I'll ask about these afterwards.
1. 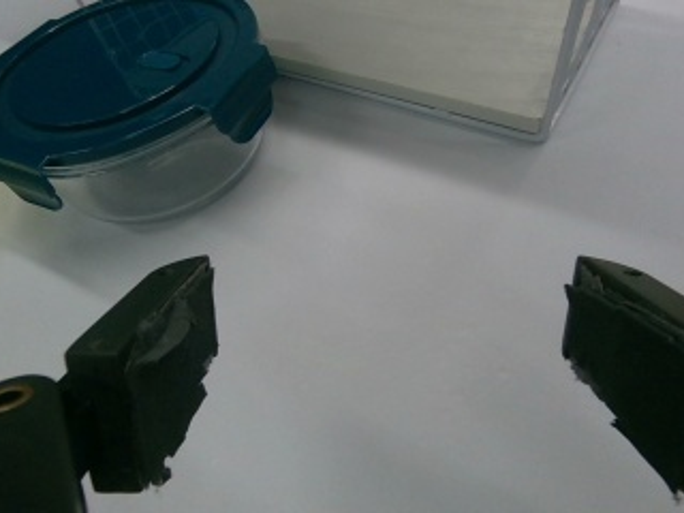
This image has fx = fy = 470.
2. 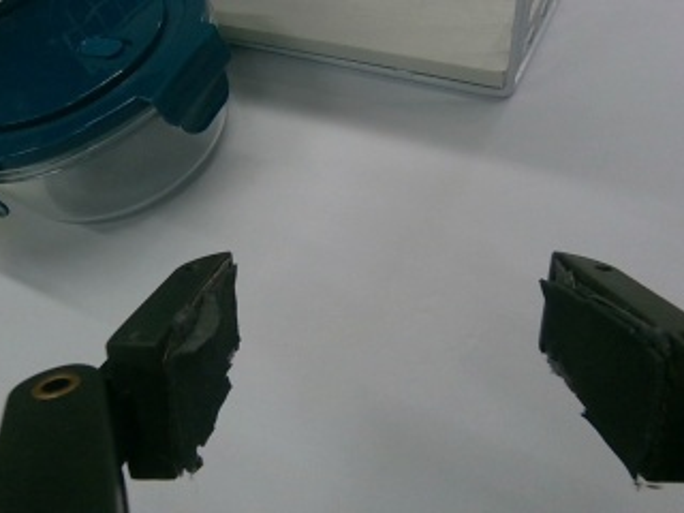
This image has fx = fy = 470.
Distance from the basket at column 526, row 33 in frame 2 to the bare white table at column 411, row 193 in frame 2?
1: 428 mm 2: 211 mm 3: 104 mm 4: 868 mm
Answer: 3
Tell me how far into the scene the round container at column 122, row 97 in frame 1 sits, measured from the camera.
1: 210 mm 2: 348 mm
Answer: 1
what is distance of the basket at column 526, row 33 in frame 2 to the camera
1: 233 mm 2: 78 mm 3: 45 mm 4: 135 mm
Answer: 1
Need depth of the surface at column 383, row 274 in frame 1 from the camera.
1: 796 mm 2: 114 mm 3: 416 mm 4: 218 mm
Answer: 4
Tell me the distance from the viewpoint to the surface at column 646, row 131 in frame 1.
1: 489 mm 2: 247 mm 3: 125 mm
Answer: 2
